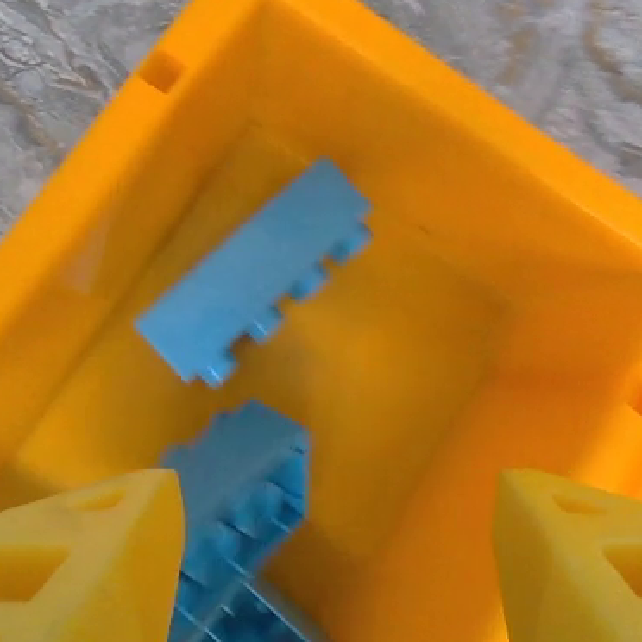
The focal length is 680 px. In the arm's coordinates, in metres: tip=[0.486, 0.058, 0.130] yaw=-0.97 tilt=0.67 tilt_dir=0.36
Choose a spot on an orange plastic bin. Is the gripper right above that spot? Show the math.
Orange plastic bin: at (339, 28)
Going straight down, the gripper lands at: (287, 462)
Error right in the picture ≈ 0.005 m
Error up in the picture ≈ 0.085 m
Picture right, in the arm's axes = (cos(yaw), sin(yaw)) = (cos(-0.97), sin(-0.97)) = (0.565, -0.825)
Picture up, in the arm's axes = (-sin(yaw), cos(yaw)) = (0.825, 0.565)
Move = error right × picture right + error up × picture up = 0.005 × (0.565, -0.825) + 0.085 × (0.825, 0.565) = (0.073, 0.044) m
New position = tip + move = (0.486, 0.058) + (0.073, 0.044) = (0.559, 0.102) m
Length of the move = √(0.073² + 0.044²) = 0.085 m
Lined up (within 0.02 m)? 0.085 ≥ 0.02, so no
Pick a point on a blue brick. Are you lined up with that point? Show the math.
Blue brick: at (237, 508)
Going straight down, the gripper lands at: (287, 462)
Error right in the picture ≈ -0.012 m
Error up in the picture ≈ -0.009 m
Picture right, in the arm's axes = (cos(yaw), sin(yaw)) = (cos(-0.97), sin(-0.97)) = (0.565, -0.825)
Picture up, in the arm's axes = (-sin(yaw), cos(yaw)) = (0.825, 0.565)
Move = error right × picture right + error up × picture up = -0.012 × (0.565, -0.825) + (-0.009) × (0.825, 0.565) = (-0.014, 0.005) m
New position = tip + move = (0.486, 0.058) + (-0.014, 0.005) = (0.472, 0.063) m
Length of the move = √((-0.014)² + 0.005²) = 0.015 m
Lined up (within 0.02 m)? 0.015 < 0.02, so yes
